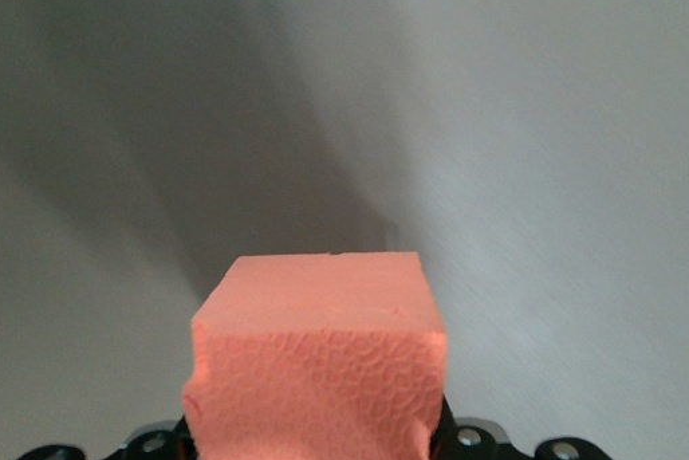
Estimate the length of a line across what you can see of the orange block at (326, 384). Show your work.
Physical span ≈ 5.7 cm
Edges: (186, 384), (443, 384)
Apparent span = 443 − 186 = 257 px
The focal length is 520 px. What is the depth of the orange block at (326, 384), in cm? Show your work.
Depth = focal length × physical span ÷ apparent span = 520 × 5.7 ÷ 257 = 11.5 cm
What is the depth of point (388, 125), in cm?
19.1
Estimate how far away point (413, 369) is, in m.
0.116
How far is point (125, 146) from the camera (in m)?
0.194
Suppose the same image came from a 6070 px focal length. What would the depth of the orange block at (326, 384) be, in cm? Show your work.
Depth = focal length × physical span ÷ apparent span = 6070 × 5.7 ÷ 257 = 134.6 cm
